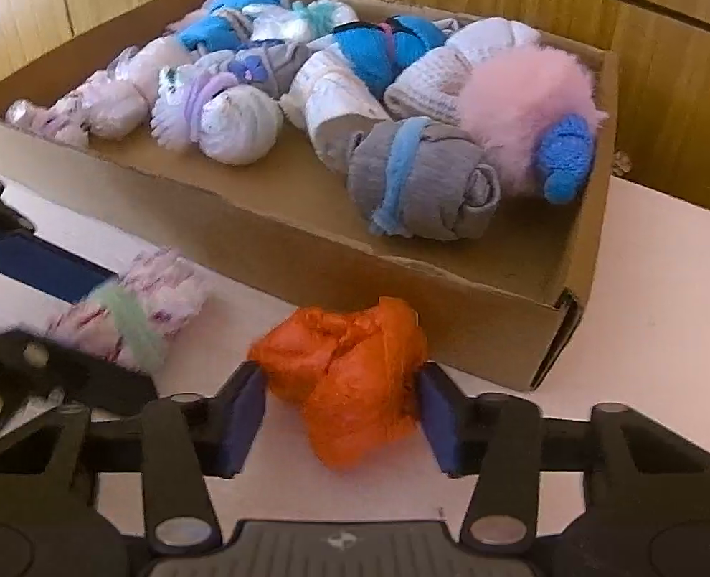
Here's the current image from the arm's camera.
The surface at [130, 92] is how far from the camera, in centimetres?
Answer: about 24.3 cm
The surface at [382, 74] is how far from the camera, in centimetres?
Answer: about 25.7 cm
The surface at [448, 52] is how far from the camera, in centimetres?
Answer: about 23.9 cm
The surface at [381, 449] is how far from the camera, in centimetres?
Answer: about 16.3 cm
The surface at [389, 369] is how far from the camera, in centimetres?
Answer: about 13.2 cm
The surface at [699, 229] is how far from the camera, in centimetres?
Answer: about 22.1 cm
